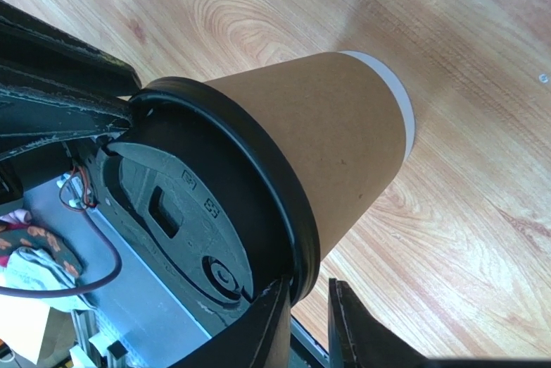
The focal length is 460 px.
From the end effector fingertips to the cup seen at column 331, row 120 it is 5.6 cm.
